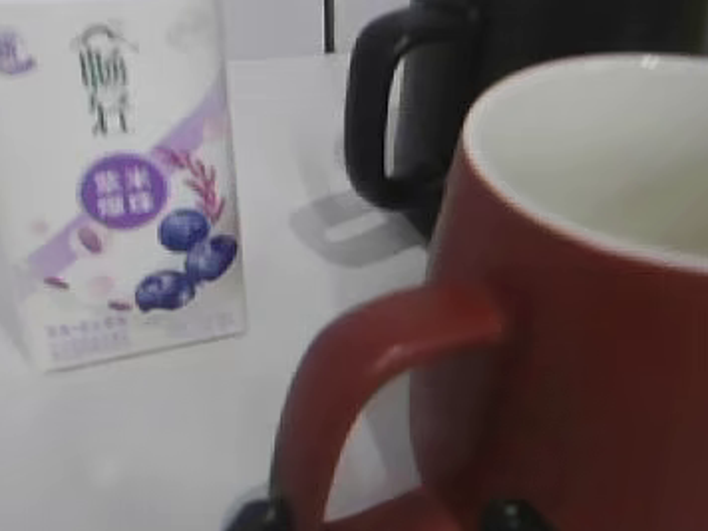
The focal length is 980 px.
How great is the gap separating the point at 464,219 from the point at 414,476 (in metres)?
0.070

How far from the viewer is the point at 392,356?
5.81 inches

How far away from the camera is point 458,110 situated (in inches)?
10.24

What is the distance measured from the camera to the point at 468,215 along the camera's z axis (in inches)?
6.47

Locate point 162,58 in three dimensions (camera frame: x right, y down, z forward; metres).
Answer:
(-0.040, -0.043, 0.208)

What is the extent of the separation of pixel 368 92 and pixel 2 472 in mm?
123

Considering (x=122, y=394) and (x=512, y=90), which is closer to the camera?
(x=512, y=90)

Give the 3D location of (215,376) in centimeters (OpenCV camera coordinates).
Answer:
(-3.4, 2.7, 23.9)

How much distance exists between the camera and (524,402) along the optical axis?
157 mm

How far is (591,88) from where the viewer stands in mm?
196

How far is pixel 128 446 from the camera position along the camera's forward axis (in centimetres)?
21.8

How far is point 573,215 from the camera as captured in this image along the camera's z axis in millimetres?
204

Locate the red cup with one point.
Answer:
(683, 321)

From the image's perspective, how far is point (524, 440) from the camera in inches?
6.30

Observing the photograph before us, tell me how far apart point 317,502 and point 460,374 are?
34 mm

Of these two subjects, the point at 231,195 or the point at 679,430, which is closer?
the point at 679,430

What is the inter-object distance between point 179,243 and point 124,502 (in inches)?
2.41

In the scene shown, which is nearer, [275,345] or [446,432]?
[446,432]
